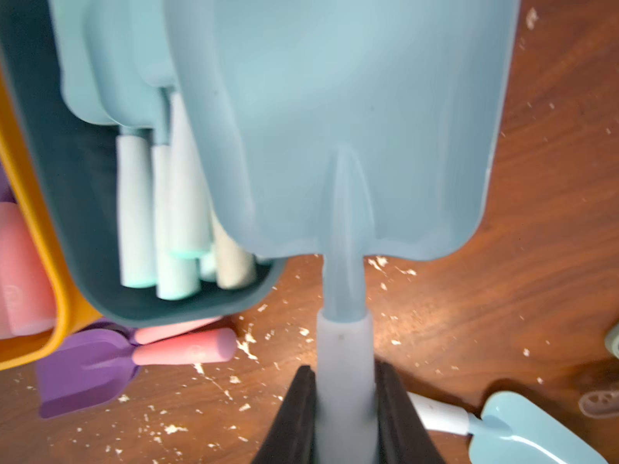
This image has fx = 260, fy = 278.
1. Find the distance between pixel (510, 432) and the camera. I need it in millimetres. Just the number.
194
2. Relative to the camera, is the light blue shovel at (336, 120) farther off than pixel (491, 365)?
no
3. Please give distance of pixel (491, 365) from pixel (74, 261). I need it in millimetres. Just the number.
326
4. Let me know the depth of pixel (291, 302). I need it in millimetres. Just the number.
236
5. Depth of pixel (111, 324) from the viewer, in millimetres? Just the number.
292
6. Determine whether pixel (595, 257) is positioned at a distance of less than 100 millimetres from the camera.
no
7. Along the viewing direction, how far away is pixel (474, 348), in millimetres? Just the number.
199
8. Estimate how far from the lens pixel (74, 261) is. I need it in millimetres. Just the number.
203
